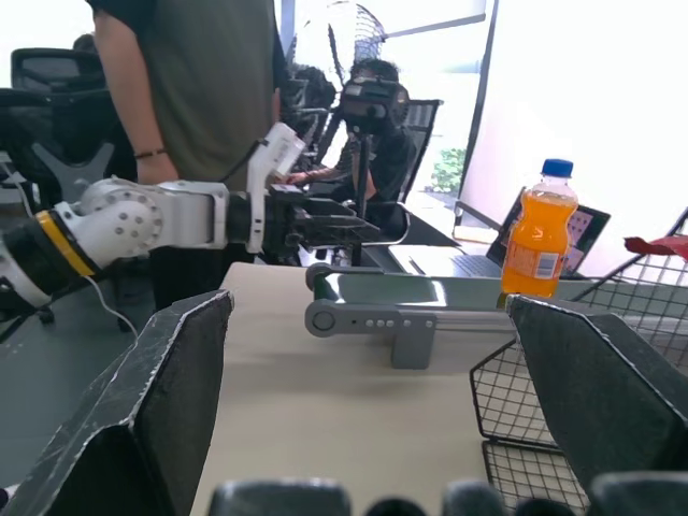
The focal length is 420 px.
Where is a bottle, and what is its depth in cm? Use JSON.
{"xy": [539, 241], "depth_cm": 40.4}
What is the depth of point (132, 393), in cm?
5.9
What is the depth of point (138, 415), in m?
0.06
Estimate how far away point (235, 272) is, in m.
0.68
